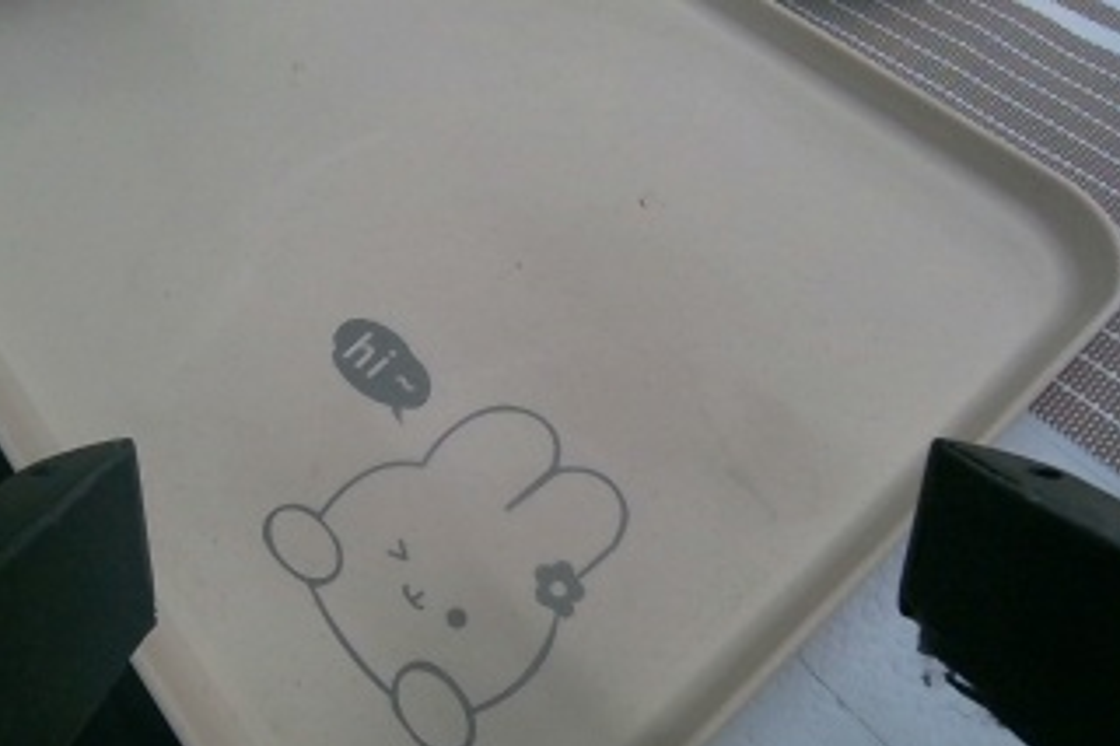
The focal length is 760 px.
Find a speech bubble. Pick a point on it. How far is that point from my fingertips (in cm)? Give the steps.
Where the fingertips would meet: at (513, 463), depth: about 11.2 cm
Speech bubble: at (379, 365), depth: about 19.8 cm
Forward = object depth - fingertip depth = 19.8 - 11.2 = 8.6 cm
Right of the fingertips: about -2.8 cm
Down from the fingertips: about -2.0 cm
Total distance = sqrt(forward^2 + right^2 + down^2) = sqrt(8.6^2 + (-2.8)^2 + (-2.0)^2) = 9.3 cm
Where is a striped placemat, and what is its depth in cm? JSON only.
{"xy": [1065, 71], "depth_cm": 25.6}
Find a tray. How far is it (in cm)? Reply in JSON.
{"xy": [530, 288], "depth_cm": 21.0}
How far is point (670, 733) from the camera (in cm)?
15.4
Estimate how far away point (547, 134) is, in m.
0.237
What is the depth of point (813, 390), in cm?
19.5
